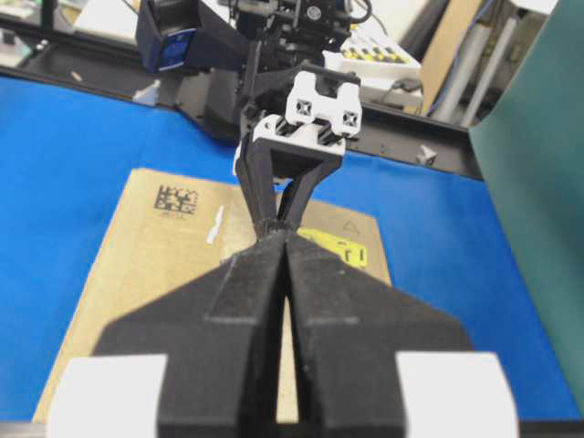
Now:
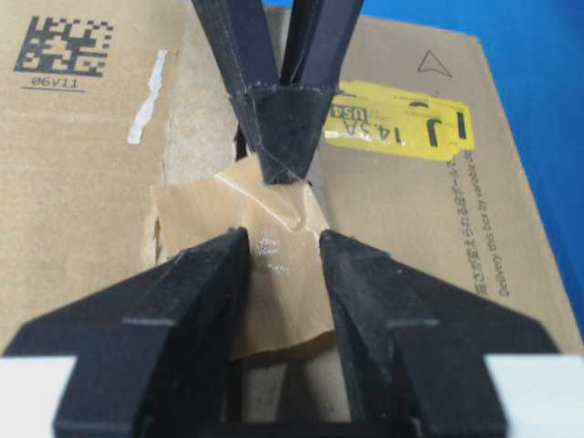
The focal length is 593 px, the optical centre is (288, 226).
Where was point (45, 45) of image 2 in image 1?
[167, 198]
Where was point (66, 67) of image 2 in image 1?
[177, 208]
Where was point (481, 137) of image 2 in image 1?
[370, 261]
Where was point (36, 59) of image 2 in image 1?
[164, 204]
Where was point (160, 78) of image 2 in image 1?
[220, 217]
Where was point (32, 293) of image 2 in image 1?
[168, 292]
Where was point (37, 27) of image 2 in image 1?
[163, 190]
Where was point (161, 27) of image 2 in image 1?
[221, 196]
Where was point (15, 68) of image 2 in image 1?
[154, 207]
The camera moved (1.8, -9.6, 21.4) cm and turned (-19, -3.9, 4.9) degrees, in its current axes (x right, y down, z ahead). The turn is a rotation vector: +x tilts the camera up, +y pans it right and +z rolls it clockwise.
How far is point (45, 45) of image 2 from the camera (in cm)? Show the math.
Match in image 1: (167, 198)
Lens distortion: small
Corrected for the turn = (167, 198) rotated by (19, 3.9, -4.9) degrees = (191, 2)
Disparity in x = 191 - 45 = 146 px
Pixels from centre = 191 - 288 = -97 px
Depth = (focal length * move right - pixels from centre * move ahead) / disparity = (593 * 1.8 - (-97) * 21.4) / 146 = (1067.4 - (-2075.8)) / 146 = 3143.2 / 146 = 21.5 cm
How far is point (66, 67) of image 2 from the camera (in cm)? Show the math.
Match in image 1: (177, 208)
Lens distortion: small
Corrected for the turn = (177, 208) rotated by (19, 3.9, -4.9) degrees = (203, 12)
Disparity in x = 203 - 66 = 137 px
Pixels from centre = 203 - 288 = -85 px
Depth = (focal length * move right - pixels from centre * move ahead) / disparity = (593 * 1.8 - (-85) * 21.4) / 137 = (1067.4 - (-1819)) / 137 = 2886.4 / 137 = 21.1 cm
